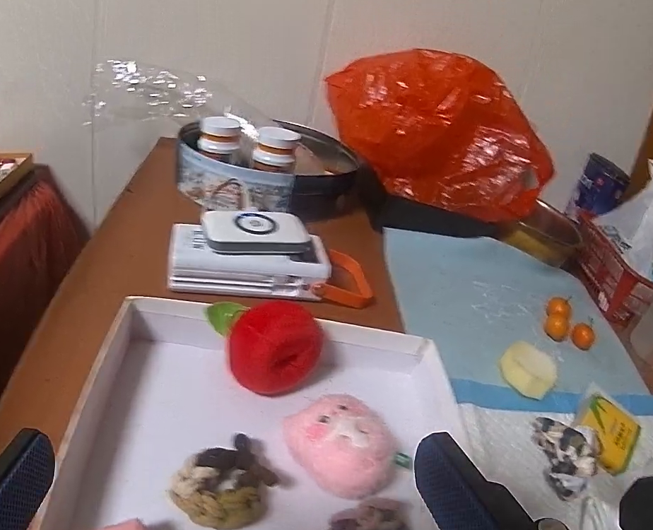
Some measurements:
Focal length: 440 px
The image puts the spot at pixel x=153, y=305 at a depth of 31 centimeters.
Along the camera's viewing axis, the spot at pixel x=509, y=27 is 68 centimeters out.
The distance from the spot at pixel x=153, y=305 to the spot at pixel x=596, y=446 is 39 centimeters.
The camera is separated from the spot at pixel x=425, y=261 by 55 centimeters.
From the spot at pixel x=187, y=24 to the spot at pixel x=509, y=27 it is 58 centimeters.
Between the spot at pixel x=425, y=261 and the spot at pixel x=276, y=433, the distance is 34 centimeters.
The image puts the spot at pixel x=187, y=24 at a depth of 63 centimeters.
In camera coordinates, the spot at pixel x=507, y=95 has a depth of 54 centimeters.
